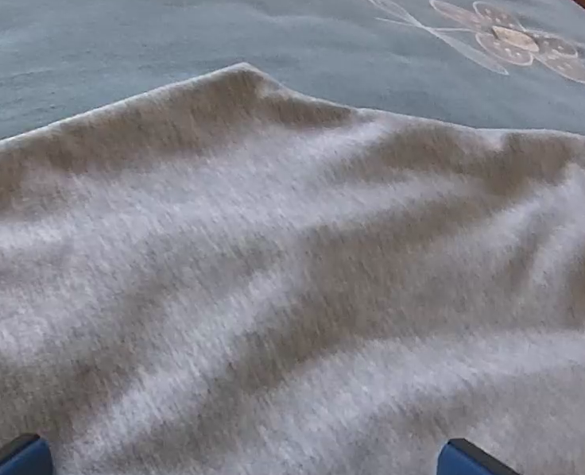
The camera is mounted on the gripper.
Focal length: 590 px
please estimate depth for the spot at (x=413, y=233)
Report lengths in cm. Round it. -> 23
Which object lies further away from the lens, the spot at (x=316, y=250) or the spot at (x=14, y=267)? -> spot at (x=316, y=250)
Along the viewing direction, how far away is the spot at (x=326, y=469)? Report lengths in cm. Round it. -> 15
Work out whether the spot at (x=52, y=252) or the spot at (x=396, y=234) is the more distant one. -> spot at (x=396, y=234)
How far is the spot at (x=75, y=339) from me, looking through this camera? Report lengths in cm. Round it. -> 16
how far the spot at (x=413, y=233) from the spot at (x=316, y=250)
Report lengths in cm. Round it. -> 5
